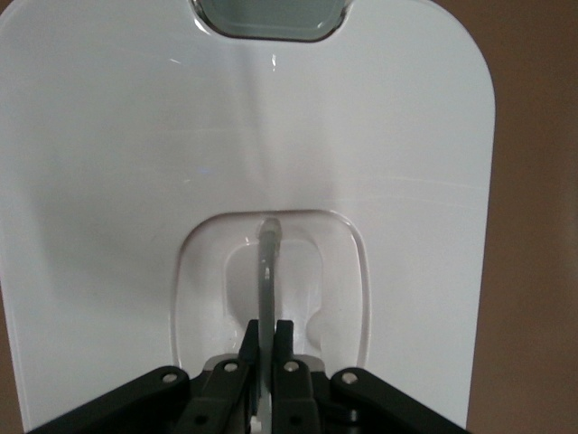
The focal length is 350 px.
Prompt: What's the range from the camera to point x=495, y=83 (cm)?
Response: about 38cm

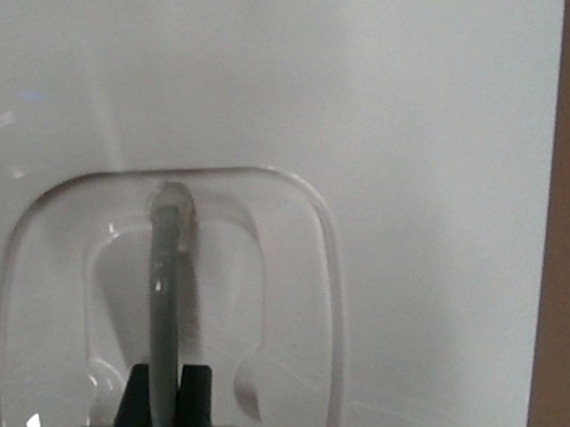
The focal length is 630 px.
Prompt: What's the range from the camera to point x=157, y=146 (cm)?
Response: about 15cm

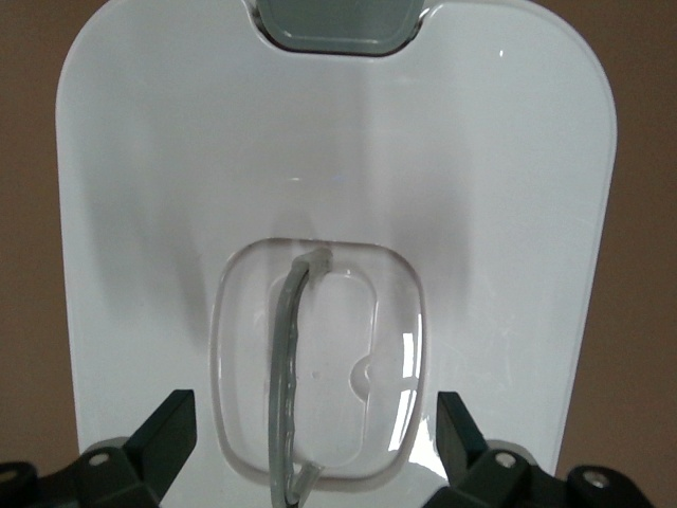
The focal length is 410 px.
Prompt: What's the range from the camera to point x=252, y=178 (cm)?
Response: about 17cm

